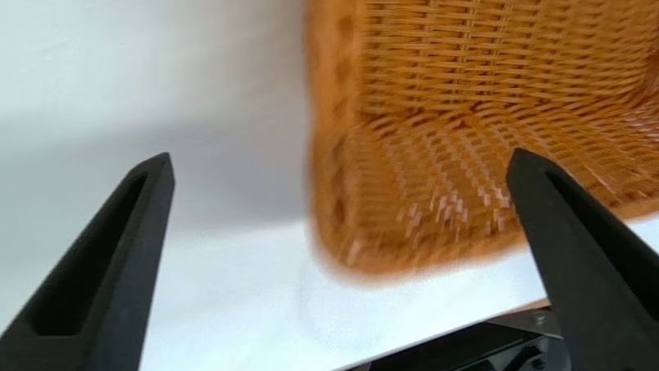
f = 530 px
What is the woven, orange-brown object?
A wicker-style basket

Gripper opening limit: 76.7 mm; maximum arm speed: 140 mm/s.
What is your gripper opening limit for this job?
76.7 mm

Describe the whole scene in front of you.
A woven orange-brown basket sits on a white surface, reaching out of view at the upper right. Two dark gripper fingers come in from the left and right edges of the view. Past the edge of the white surface, at the bottom, there is something dark.

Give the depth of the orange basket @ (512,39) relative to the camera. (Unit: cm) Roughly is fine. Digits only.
28

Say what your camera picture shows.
The picture shows my two dark gripper fingers over a white surface with a woven orange-brown basket on it.

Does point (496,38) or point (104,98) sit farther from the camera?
point (496,38)

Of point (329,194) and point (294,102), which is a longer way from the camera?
point (294,102)

